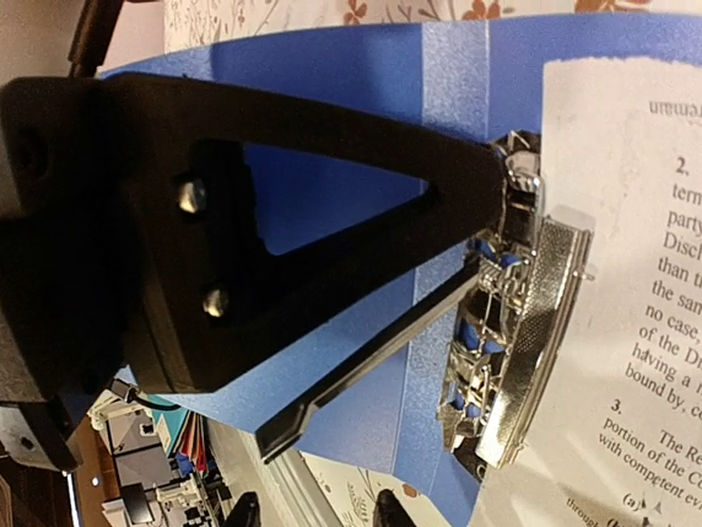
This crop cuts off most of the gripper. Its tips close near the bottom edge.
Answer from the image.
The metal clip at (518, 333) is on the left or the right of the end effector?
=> right
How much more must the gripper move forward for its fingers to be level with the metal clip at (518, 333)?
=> 1.3 cm
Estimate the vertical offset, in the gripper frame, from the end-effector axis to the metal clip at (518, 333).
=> up: 4.2 cm
